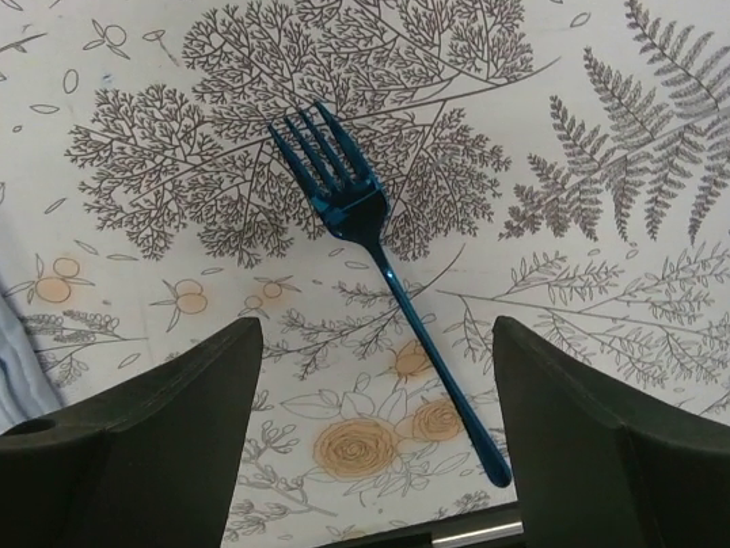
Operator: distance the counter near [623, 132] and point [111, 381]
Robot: ~21.6 cm
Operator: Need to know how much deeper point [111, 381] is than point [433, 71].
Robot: ~4.6 cm
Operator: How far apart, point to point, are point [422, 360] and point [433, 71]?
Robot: ~11.7 cm
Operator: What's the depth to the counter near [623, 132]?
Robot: ~18.6 cm
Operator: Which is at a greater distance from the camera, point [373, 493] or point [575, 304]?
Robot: point [373, 493]
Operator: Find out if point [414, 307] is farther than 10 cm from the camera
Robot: yes
